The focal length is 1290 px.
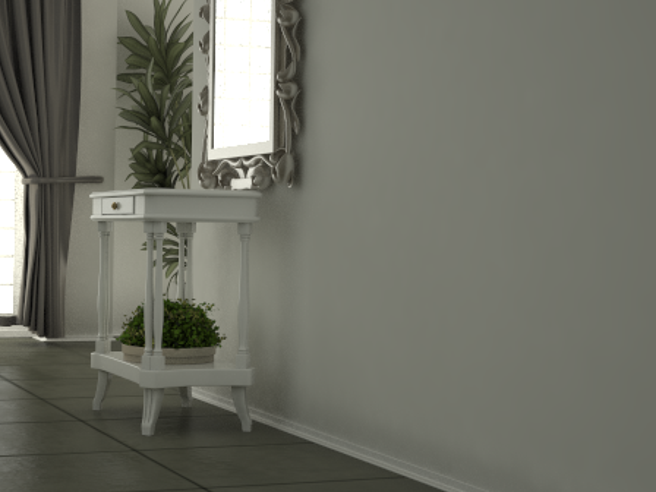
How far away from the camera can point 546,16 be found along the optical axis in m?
3.13

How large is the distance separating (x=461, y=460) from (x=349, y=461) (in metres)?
0.49

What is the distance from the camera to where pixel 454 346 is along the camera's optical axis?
3479 mm

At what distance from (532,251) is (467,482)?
2.16 ft

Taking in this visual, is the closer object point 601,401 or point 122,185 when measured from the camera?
point 601,401

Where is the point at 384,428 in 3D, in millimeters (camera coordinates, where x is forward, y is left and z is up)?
(3814, -159, -528)

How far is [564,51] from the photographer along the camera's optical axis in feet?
10.1

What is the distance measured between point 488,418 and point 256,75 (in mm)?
1689

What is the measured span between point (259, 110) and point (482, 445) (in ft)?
5.30

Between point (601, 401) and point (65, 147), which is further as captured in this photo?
point (65, 147)

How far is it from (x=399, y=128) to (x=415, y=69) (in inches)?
7.1

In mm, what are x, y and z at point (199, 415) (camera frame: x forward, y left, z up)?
(4675, 464, -613)

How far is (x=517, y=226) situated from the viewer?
10.6 feet

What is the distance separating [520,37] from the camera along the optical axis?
3222mm

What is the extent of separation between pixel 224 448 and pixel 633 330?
155 cm

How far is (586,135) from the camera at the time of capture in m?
2.99

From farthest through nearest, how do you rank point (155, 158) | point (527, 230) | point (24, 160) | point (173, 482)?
point (155, 158) → point (24, 160) → point (173, 482) → point (527, 230)

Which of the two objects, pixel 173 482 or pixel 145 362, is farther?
pixel 145 362

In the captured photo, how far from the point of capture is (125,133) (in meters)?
7.94

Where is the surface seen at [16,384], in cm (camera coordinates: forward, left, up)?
(539, 132, -59)

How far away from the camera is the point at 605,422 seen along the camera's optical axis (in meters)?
2.93

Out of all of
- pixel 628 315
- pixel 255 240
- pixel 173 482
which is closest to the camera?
pixel 628 315

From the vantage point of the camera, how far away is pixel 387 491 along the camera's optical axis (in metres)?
3.43
